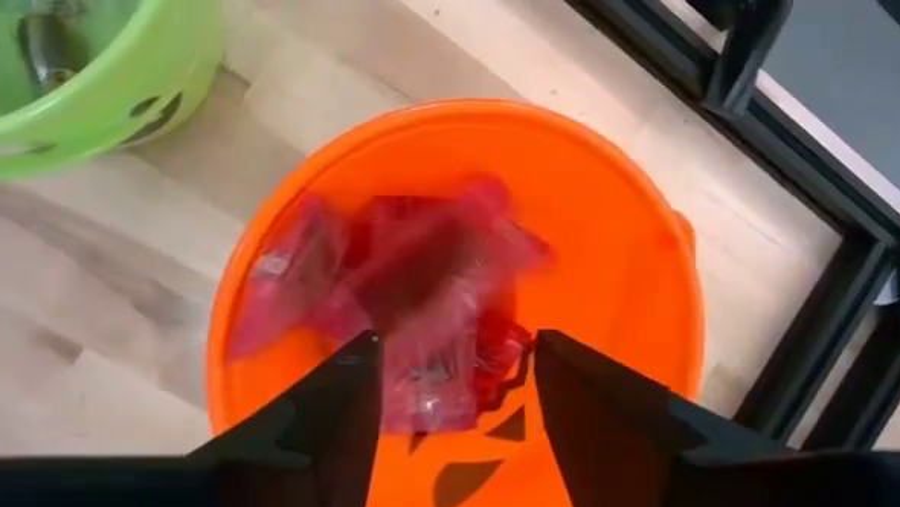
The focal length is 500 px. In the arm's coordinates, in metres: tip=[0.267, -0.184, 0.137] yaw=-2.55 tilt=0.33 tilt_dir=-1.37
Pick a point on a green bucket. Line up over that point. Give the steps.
Green bucket: at (16, 132)
Going straight down, the gripper lands at: (415, 301)
Offset right in the image: about -0.107 m
Offset up in the image: about 0.051 m
Image right, in the arm's axes = (cos(yaw), sin(yaw)) = (cos(-2.55), sin(-2.55)) = (-0.830, -0.558)
Image up, in the arm's axes = (-sin(yaw), cos(yaw)) = (0.558, -0.830)
Move = offset right * image right + offset up * image up = -0.107 * (-0.830, -0.558) + 0.051 * (0.558, -0.830) = (0.117, 0.017) m
New position = tip + move = (0.267, -0.184) + (0.117, 0.017) = (0.384, -0.167) m
Distance to move = sqrt(0.117^2 + 0.017^2) = 0.118 m
Already lined up (within 0.02 m)? 0.118 >= 0.02, so no
